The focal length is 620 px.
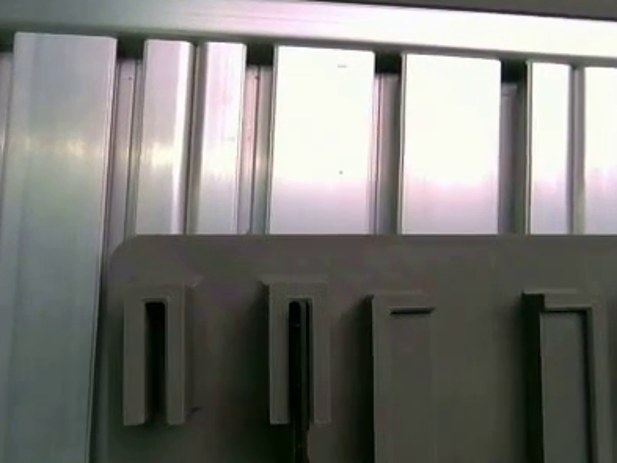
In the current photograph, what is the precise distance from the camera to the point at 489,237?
0.187 metres

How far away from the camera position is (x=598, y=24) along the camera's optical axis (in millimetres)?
206

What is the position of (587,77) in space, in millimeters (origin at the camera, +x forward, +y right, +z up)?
(204, 87, 48)

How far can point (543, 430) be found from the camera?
172 millimetres

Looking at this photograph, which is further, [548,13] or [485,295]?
[548,13]

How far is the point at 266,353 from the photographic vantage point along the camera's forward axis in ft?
0.576

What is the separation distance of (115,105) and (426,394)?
123mm

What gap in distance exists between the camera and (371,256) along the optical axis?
0.182 metres

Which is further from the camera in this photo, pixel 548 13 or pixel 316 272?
pixel 548 13

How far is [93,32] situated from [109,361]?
9.9cm

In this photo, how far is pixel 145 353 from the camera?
0.493 ft

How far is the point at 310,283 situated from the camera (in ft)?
0.530

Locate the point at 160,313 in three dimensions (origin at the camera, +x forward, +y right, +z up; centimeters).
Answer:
(15.8, -3.8, -2.1)

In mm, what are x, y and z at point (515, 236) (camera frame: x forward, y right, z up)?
(188, 61, -2)

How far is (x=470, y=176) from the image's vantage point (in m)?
0.195

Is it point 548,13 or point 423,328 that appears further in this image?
point 548,13

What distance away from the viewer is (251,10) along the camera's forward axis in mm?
193

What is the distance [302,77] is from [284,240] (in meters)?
0.051

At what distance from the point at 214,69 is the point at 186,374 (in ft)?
0.302

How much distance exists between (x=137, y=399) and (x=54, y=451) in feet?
0.145
